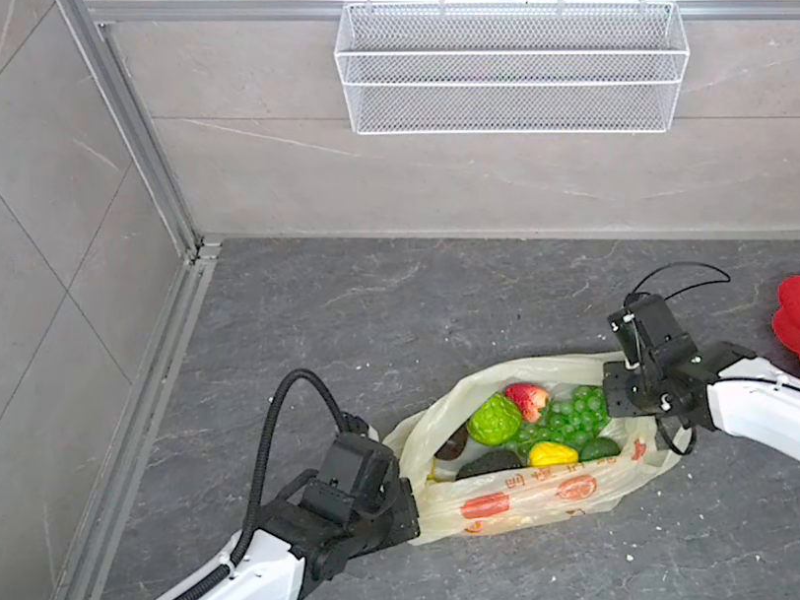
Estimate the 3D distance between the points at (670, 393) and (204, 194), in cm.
87.8
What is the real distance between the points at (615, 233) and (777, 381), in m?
0.658
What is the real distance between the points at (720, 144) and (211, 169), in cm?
81.4
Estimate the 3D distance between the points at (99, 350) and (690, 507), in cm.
84.2
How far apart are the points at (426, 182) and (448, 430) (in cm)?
45.9
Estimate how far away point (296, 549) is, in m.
0.592
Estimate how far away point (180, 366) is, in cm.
106.9
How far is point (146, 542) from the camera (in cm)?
89.8
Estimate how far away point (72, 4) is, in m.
0.910
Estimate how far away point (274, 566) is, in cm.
57.0
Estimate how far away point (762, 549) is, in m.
0.892
